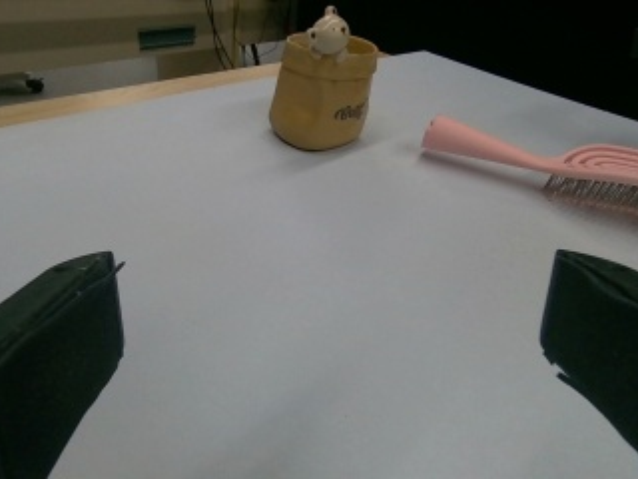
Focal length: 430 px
Say whether the holder at x=321, y=92 is located less than 20 cm from the camera that shot this. Reply YES or NO.

NO

Which is the far one, the point at x=64, y=202 or the point at x=425, y=44?

point at x=425, y=44

Could you estimate how far the point at x=325, y=180 is from the camera? Report lengths in centimetres.

32.7

Distance from camera: which is greater, the point at x=198, y=42 or the point at x=4, y=270?

point at x=198, y=42

Work out how far the point at x=563, y=110 is from the camera's viewpoint. Report lengths in centimetres.

54.0

Between the holder at x=321, y=92 and the point at x=425, y=44, what's the distance? Report lengths in centimetres.

116.9

